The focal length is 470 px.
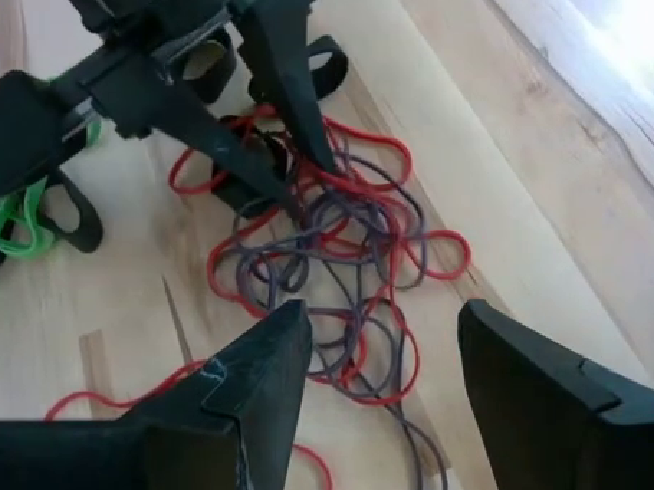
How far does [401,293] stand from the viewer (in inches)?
8.07

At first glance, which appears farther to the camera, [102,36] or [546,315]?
[546,315]

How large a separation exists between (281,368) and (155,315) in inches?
6.14

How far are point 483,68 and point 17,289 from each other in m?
0.262

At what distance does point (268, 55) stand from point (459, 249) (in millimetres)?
116

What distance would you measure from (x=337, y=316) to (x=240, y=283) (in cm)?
4.7

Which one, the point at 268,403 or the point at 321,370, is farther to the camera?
the point at 321,370

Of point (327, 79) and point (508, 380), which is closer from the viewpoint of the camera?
point (508, 380)

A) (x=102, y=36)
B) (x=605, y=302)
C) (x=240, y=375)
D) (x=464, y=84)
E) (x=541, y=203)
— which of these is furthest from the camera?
(x=464, y=84)

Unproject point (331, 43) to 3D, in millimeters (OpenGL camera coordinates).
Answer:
(3, 109, -253)

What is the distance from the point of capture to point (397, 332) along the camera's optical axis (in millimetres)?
198

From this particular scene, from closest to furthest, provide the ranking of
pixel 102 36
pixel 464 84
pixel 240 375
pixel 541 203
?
pixel 240 375 < pixel 102 36 < pixel 541 203 < pixel 464 84

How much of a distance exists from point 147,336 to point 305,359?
0.432 feet

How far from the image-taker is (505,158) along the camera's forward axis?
0.226 m

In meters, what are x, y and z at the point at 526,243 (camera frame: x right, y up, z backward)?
(0.091, 0.001, -0.208)

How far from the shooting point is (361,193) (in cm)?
22.3

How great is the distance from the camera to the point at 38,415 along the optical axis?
0.203m

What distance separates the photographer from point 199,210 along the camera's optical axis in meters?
0.234

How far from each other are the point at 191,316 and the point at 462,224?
5.13 inches

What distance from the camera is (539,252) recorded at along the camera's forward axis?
0.674 feet

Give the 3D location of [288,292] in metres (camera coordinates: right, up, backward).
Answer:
(-0.017, -0.021, -0.211)

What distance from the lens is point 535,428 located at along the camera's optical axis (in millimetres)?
71

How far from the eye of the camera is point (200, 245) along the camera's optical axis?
0.227 meters
